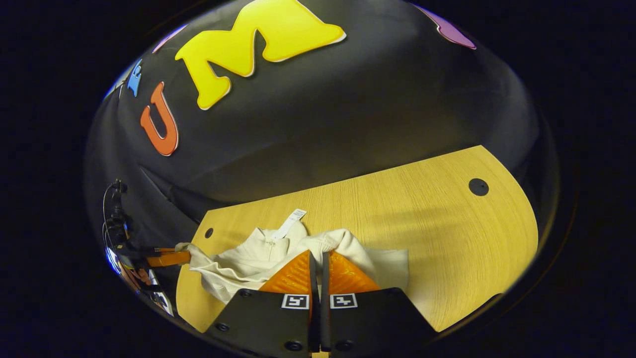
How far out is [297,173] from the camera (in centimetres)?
42.8

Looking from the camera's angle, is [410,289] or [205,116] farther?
[205,116]

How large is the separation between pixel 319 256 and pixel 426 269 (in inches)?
7.47

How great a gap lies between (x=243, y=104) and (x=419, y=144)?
41.7cm

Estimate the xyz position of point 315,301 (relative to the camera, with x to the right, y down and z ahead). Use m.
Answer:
(-0.002, 0.076, 0.067)

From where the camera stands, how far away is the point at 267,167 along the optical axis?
16.48 inches

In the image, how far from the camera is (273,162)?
0.40m

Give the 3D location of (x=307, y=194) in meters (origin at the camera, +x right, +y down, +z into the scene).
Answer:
(-0.031, 0.035, 0.452)

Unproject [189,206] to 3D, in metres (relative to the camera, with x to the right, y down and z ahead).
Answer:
(-0.711, 0.146, 0.657)

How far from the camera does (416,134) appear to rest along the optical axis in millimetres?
298

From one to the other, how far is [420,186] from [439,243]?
0.517 ft

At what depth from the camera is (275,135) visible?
0.34 meters

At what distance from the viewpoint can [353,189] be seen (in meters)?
0.39

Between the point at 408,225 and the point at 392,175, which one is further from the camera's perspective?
the point at 392,175

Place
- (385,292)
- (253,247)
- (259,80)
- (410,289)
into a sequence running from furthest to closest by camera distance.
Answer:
(253,247)
(259,80)
(410,289)
(385,292)

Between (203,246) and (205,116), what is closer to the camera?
(205,116)

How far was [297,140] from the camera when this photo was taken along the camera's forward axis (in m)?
0.34

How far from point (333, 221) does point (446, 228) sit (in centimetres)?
23.8

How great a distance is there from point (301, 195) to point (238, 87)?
0.36m

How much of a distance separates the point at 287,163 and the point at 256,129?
0.13 metres

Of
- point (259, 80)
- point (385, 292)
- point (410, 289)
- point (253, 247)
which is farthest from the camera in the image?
point (253, 247)

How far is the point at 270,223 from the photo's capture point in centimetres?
41.2

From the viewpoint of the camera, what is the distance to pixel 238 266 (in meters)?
0.29
